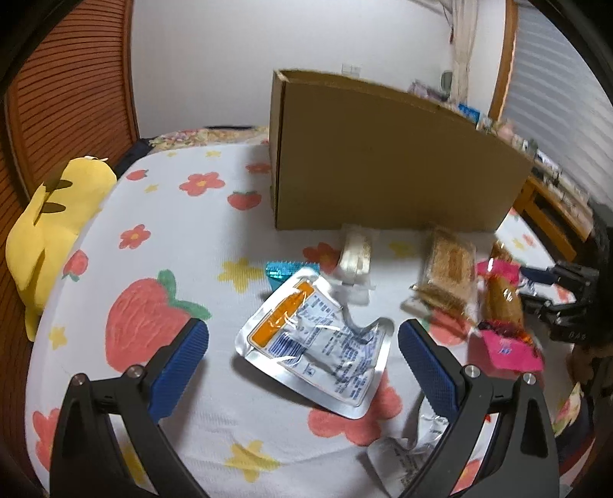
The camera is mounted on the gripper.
Subtracting the depth of the surface at (456,369) from that of the surface at (467,325) gives 8.5cm.
Looking at the small pale bar @ (356,253) and the silver pouch @ (318,345), the one further back is the small pale bar.
The estimated distance from the surface at (453,205) to the silver pouch @ (318,345) is 19.6cm.
